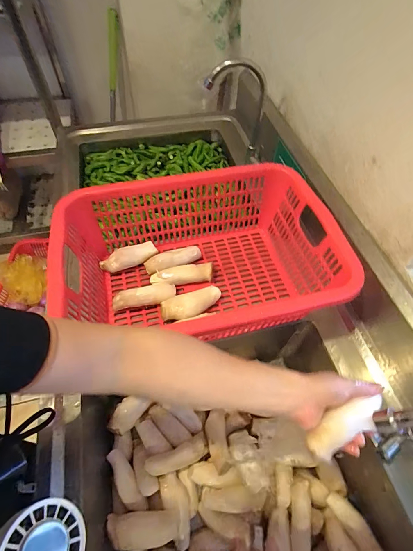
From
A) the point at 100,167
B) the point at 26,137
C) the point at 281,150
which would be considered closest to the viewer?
the point at 281,150

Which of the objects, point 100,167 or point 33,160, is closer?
point 100,167

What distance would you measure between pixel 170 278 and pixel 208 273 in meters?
0.088

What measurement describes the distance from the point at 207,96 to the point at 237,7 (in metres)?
0.285

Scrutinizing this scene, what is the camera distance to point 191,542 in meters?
0.590

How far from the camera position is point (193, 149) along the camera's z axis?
3.405 feet

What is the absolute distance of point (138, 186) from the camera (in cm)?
60.0

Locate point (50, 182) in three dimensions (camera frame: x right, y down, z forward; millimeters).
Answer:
(-789, -469, 1457)

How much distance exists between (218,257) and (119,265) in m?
0.238

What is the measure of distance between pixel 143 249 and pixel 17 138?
939 millimetres

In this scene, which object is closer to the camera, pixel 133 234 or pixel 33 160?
pixel 133 234

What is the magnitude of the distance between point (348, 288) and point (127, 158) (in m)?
0.804

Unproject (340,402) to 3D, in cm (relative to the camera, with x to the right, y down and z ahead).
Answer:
(16.5, 15.6, 35.5)

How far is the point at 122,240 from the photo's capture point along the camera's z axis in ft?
2.259

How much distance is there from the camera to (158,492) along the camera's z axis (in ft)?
1.933

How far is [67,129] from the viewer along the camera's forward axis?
1.015m

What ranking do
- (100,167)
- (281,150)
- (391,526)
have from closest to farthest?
(391,526) → (281,150) → (100,167)

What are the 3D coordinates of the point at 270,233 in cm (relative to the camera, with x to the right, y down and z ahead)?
(16.7, -10.9, 75.4)

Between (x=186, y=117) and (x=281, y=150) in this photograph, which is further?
(x=186, y=117)

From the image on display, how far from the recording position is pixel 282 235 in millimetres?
704

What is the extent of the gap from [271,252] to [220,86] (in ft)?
2.549

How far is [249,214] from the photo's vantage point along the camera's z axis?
0.736 meters

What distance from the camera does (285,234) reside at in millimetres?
694
